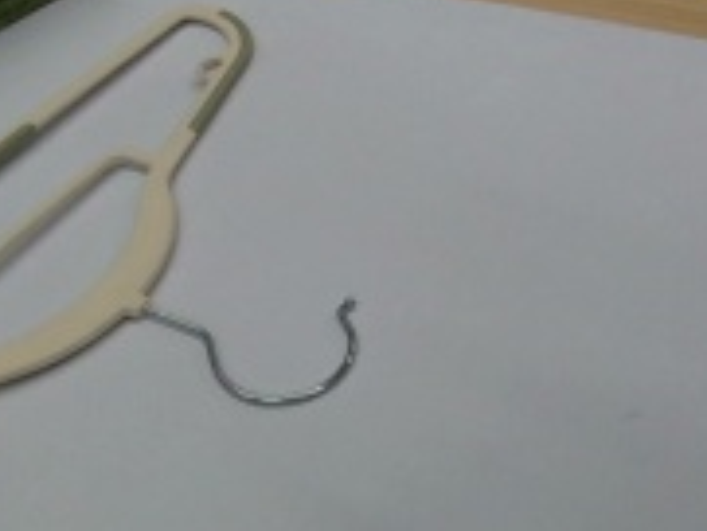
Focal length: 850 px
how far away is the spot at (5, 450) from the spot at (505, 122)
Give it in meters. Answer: 0.234 meters
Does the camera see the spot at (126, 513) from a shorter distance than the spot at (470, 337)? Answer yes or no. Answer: yes
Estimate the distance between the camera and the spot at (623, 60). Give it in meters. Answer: 0.393 meters
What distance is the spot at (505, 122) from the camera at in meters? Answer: 0.363 meters
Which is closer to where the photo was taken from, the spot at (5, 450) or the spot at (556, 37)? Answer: the spot at (5, 450)
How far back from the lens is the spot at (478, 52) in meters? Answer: 0.410 meters
